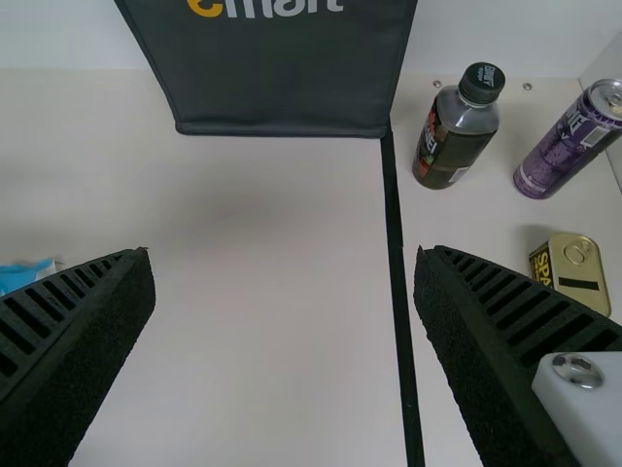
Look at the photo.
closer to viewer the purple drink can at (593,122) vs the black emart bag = purple drink can
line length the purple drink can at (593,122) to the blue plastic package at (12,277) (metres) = 0.654
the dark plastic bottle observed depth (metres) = 0.395
